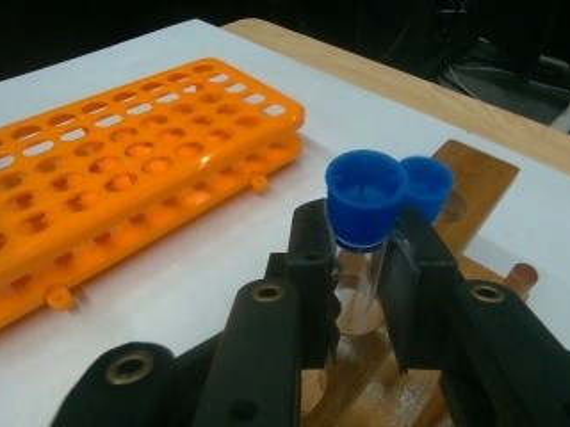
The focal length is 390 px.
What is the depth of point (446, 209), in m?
0.153
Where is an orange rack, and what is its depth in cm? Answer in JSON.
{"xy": [68, 185], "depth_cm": 22.4}
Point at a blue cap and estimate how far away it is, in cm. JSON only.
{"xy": [366, 175], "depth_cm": 7.7}
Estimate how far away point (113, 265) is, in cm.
23.6
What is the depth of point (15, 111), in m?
0.356
